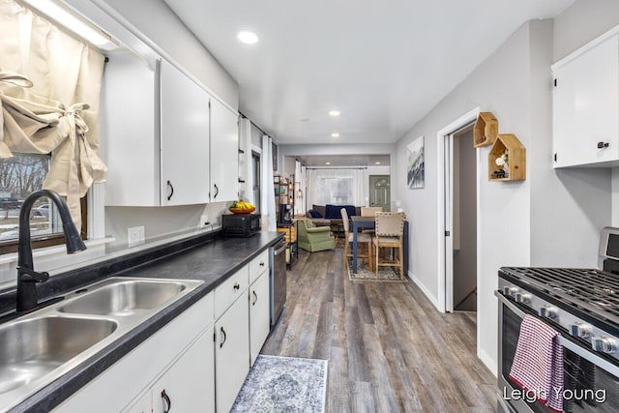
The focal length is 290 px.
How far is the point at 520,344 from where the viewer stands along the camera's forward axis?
4.18ft

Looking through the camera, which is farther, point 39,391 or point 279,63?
point 279,63

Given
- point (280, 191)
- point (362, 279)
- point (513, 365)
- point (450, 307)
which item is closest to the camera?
point (513, 365)

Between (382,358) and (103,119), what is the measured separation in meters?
2.53

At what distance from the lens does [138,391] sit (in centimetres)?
91

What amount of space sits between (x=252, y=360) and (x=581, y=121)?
8.22 feet

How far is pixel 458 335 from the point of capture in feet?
9.05

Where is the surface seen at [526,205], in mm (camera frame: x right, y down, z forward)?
(1347, -6, 1786)

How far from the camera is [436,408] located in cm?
181

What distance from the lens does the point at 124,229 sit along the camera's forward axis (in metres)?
1.63

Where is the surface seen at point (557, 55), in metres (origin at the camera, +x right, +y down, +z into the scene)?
(1.50, -0.91, 1.74)

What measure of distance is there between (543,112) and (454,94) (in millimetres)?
1358

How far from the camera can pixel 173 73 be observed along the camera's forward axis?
1652mm

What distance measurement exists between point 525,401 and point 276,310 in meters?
1.97

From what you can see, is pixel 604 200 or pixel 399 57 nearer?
pixel 604 200

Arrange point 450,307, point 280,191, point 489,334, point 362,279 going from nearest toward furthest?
point 489,334 < point 450,307 < point 362,279 < point 280,191

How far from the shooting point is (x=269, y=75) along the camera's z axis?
2.72m

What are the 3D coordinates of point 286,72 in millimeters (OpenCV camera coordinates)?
(-208, -1230, 2633)

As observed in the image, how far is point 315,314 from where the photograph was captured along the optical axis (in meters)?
3.20

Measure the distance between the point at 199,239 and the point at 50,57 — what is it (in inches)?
59.3

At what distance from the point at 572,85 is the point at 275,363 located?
265cm

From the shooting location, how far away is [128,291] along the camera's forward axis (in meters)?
1.41
